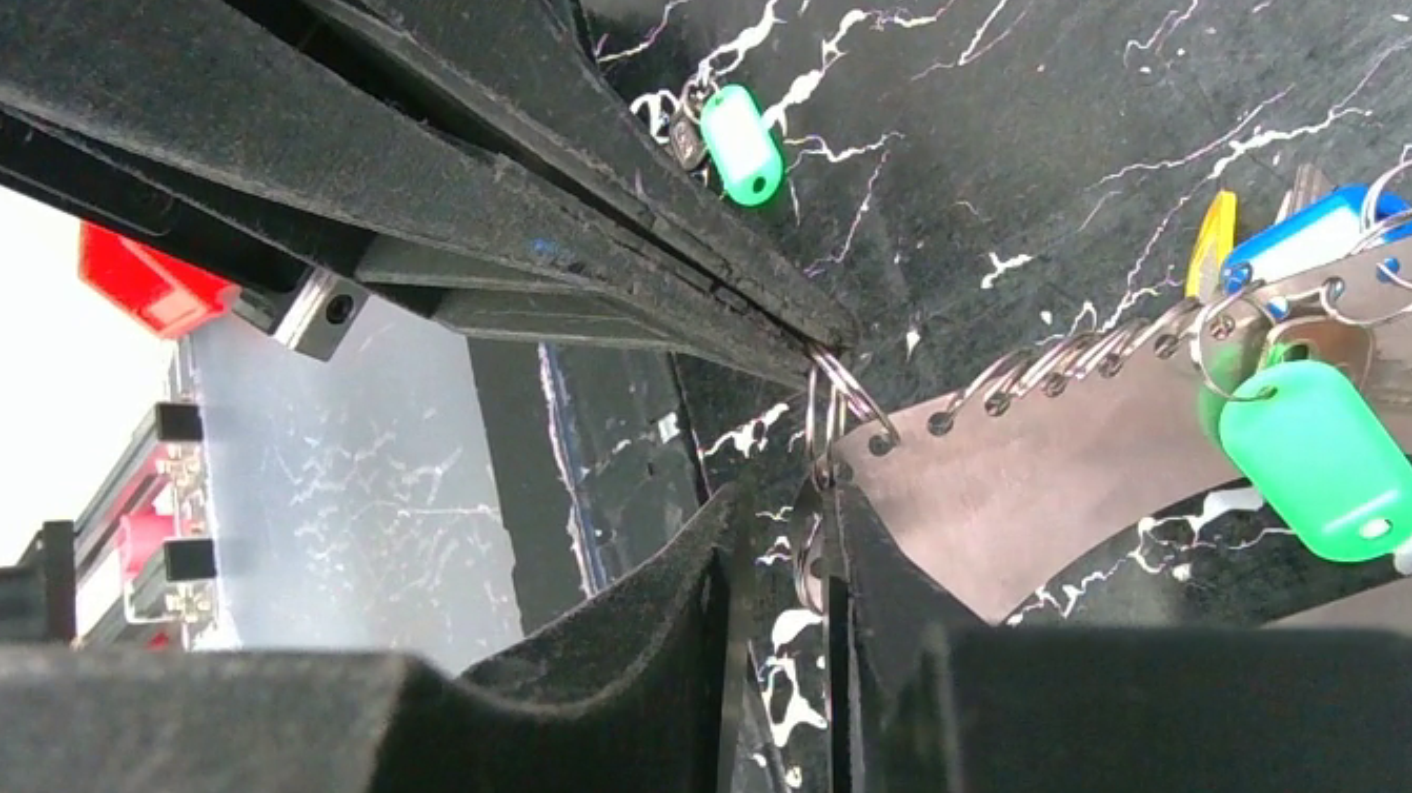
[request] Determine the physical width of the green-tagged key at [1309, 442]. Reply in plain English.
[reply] The green-tagged key at [1309, 442] is approximately 2 centimeters in width.
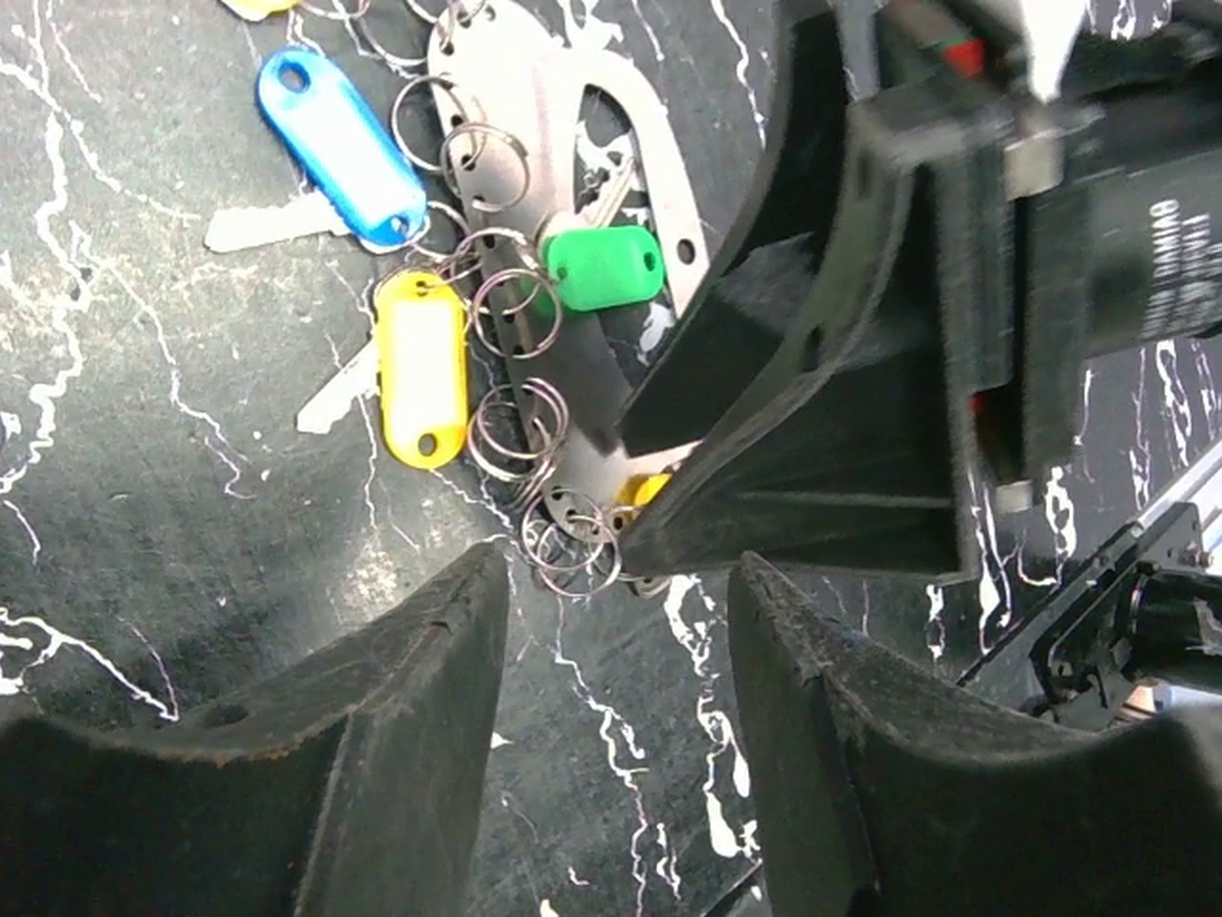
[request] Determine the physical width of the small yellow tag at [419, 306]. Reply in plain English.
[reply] The small yellow tag at [419, 306] is approximately 2 centimeters in width.
